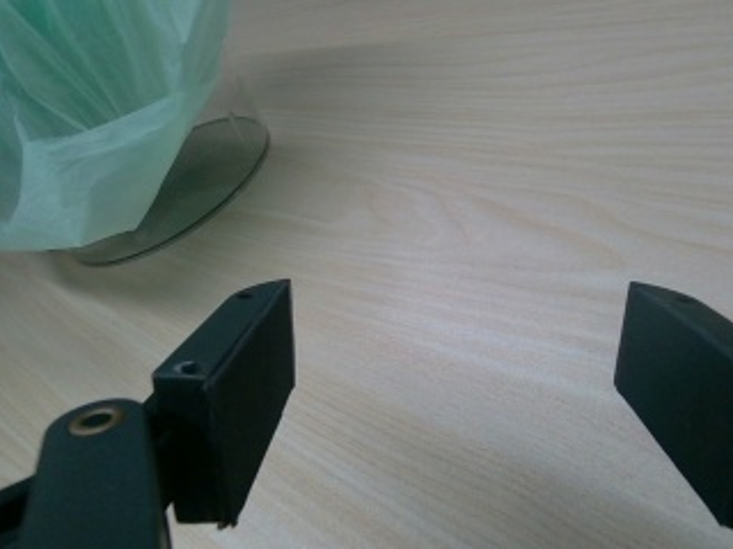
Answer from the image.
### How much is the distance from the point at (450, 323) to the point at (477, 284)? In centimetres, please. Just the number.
1.8

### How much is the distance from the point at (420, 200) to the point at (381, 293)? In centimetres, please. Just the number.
5.3

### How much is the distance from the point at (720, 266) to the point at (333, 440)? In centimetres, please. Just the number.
12.7

